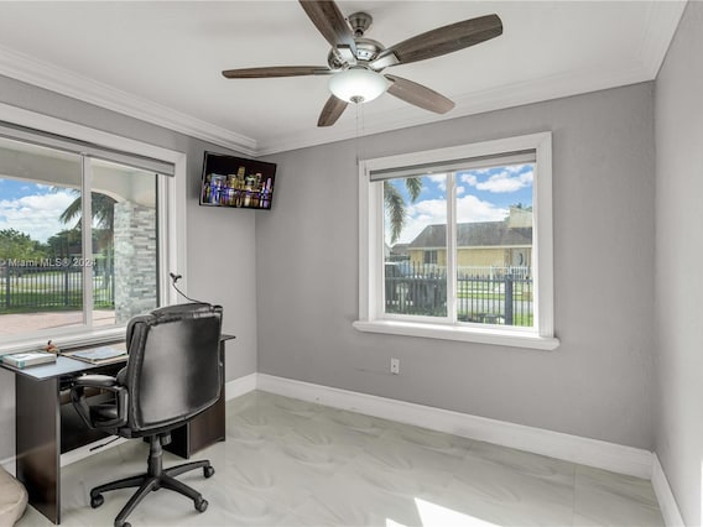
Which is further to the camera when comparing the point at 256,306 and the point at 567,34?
the point at 256,306

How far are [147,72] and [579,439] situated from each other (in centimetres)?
355

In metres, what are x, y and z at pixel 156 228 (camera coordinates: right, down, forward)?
(-1.60, -0.29, 3.29)

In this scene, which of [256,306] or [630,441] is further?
[256,306]

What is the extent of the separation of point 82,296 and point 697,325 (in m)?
3.38

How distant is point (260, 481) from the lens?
7.81 ft

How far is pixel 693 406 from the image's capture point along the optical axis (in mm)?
1681

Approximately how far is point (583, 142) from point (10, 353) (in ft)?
12.1

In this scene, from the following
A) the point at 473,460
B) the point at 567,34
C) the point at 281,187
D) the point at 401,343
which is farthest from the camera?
the point at 281,187

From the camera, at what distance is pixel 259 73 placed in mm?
1944

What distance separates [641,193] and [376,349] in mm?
2090

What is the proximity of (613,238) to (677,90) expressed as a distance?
915 millimetres

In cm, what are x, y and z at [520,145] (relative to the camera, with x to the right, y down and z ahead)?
(114, -80, 283)

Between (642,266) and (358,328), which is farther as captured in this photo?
(358,328)

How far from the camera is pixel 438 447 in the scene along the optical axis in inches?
112

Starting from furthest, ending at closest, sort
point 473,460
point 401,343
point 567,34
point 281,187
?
point 281,187, point 401,343, point 473,460, point 567,34

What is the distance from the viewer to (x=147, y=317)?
1899 millimetres

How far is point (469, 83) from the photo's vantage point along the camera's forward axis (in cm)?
273

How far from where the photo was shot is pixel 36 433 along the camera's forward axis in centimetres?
213

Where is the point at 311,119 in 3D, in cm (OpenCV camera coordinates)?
(-34, -119, 337)

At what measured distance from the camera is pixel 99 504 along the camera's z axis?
2105mm

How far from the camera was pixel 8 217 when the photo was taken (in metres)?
2.38

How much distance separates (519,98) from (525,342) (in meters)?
1.64
